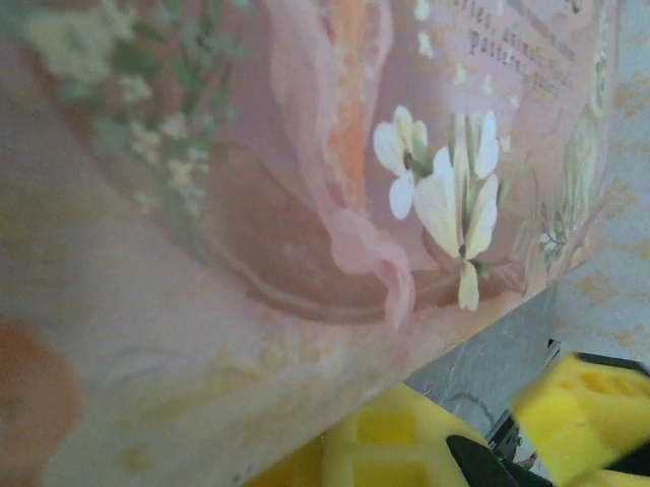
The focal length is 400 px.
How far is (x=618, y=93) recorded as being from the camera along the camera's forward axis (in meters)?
0.556

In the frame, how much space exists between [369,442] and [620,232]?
68.0 cm

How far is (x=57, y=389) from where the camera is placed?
0.041 m

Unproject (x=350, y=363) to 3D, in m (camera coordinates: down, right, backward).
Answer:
(0.020, 0.005, -0.066)

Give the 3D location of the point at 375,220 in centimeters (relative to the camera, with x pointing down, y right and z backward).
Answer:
(-0.4, 1.0, -6.9)

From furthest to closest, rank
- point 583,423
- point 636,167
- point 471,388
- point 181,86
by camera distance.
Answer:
1. point 636,167
2. point 471,388
3. point 583,423
4. point 181,86

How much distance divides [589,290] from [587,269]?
35 millimetres

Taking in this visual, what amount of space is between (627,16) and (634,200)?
24.9cm

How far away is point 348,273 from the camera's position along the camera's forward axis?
6.6 cm

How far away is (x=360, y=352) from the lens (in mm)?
68

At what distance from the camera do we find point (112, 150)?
4.3 cm

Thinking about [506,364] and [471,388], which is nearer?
[471,388]

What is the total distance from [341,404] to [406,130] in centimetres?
4.9

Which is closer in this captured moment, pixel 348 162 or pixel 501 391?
pixel 348 162

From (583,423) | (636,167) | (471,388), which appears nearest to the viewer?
(583,423)

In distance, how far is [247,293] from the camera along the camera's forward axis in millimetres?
54

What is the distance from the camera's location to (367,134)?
66 mm

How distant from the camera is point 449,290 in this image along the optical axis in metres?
0.084

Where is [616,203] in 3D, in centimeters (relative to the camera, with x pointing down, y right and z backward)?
(-6.0, 43.5, -58.0)

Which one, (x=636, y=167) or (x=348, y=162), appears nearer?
(x=348, y=162)

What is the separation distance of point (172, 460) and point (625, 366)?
0.591 feet

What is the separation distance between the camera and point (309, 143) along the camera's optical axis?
5.9 cm

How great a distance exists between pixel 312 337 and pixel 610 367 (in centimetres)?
15.3
